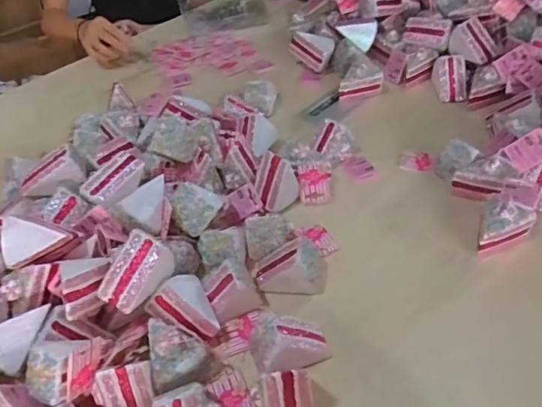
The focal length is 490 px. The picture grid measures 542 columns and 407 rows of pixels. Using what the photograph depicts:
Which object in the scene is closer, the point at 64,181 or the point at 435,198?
the point at 64,181

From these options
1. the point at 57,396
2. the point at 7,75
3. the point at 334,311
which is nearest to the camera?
the point at 57,396

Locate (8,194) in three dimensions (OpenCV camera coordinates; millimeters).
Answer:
(-420, -15, 783)

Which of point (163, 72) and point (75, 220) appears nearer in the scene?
point (75, 220)

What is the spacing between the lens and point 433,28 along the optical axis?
3.586 ft

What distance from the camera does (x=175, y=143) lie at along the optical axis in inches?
30.02

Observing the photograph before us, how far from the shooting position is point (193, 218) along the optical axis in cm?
69.2

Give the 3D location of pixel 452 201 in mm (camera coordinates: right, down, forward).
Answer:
(294, -3, 793)

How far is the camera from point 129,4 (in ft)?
5.66

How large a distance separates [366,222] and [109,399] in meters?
0.43

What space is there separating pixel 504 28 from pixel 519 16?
0.147 feet

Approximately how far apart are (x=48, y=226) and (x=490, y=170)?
65.9 cm

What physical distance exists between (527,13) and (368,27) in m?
0.33

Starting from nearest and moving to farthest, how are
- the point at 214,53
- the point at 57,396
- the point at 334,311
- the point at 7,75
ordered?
the point at 57,396
the point at 334,311
the point at 214,53
the point at 7,75

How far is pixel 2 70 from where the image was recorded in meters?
1.81

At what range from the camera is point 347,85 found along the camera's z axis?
1.00 m

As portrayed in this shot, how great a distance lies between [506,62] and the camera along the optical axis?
1.02 meters

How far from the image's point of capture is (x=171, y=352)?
0.56m

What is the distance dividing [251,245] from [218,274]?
0.257 ft

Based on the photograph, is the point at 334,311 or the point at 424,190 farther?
the point at 424,190

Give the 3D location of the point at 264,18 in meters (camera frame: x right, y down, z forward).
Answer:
(-0.018, -0.528, 1.397)

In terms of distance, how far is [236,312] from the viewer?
637 mm

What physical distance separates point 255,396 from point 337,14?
1.01 m
